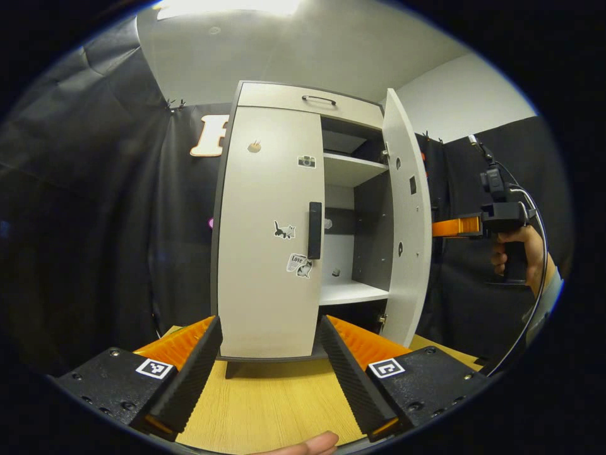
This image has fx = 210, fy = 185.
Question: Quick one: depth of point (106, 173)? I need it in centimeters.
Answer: 38.5cm

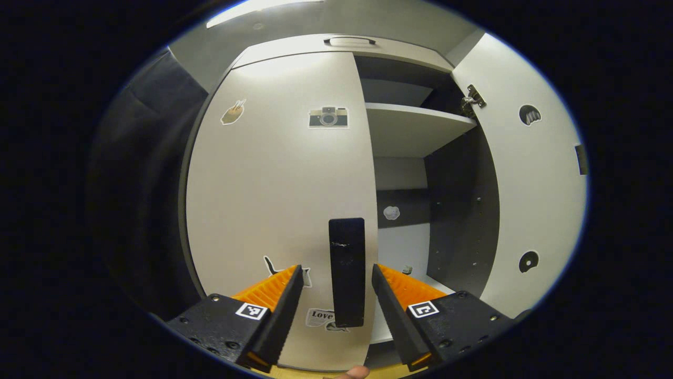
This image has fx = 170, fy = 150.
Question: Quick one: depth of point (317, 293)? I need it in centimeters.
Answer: 15.4cm

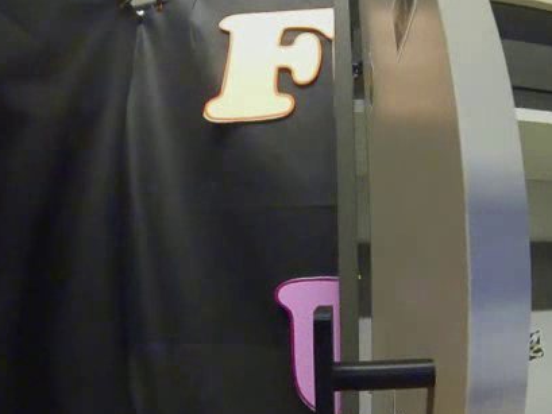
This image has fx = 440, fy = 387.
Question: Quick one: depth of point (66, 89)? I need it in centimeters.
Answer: 61.9cm

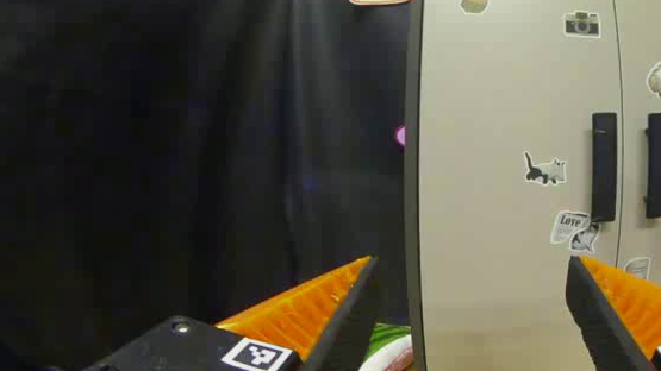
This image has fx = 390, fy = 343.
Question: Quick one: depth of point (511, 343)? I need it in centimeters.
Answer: 44.8cm

